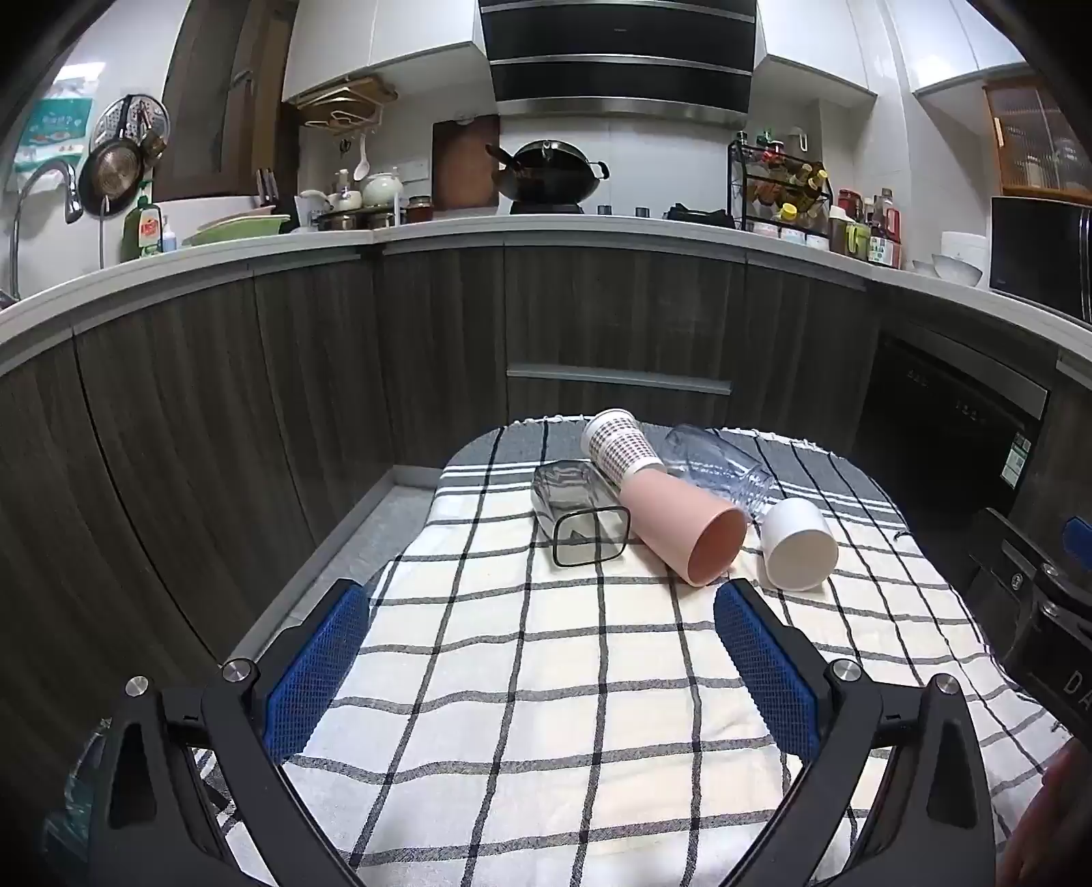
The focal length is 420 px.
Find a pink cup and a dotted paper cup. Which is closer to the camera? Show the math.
Pink cup: at (695, 531), depth ≈ 30.1 cm
Dotted paper cup: at (615, 441), depth ≈ 45.5 cm
Comparison: 30.1 < 45.5
Answer: pink cup
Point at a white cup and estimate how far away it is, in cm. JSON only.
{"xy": [798, 543], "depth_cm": 29.5}
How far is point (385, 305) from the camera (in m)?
1.066
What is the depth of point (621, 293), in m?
0.953
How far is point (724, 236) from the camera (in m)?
0.815
